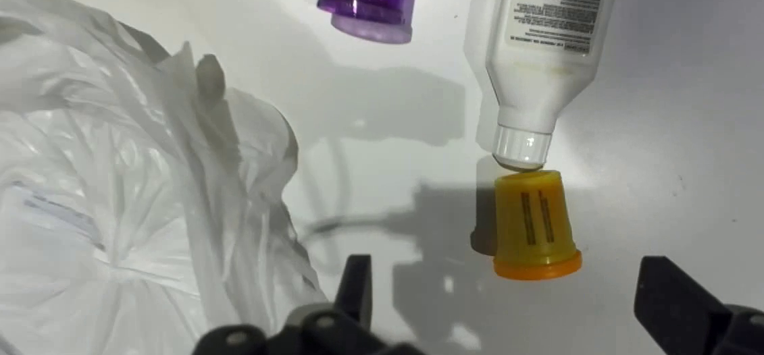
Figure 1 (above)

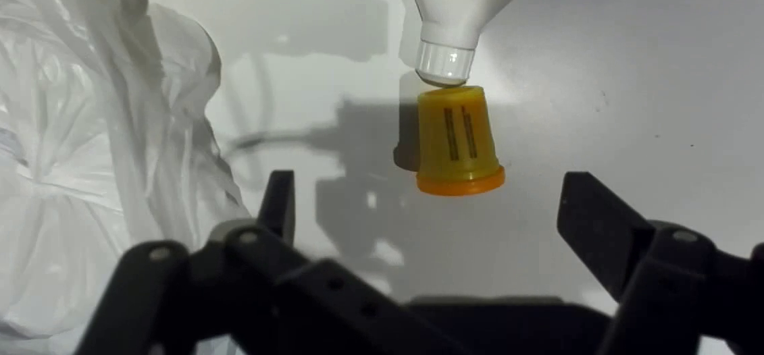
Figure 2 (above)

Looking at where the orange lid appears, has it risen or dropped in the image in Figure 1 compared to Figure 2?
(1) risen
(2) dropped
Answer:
2
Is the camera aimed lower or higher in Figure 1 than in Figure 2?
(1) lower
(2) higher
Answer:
2
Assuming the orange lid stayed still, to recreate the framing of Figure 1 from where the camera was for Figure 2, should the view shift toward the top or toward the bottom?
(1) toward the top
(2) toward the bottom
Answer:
1
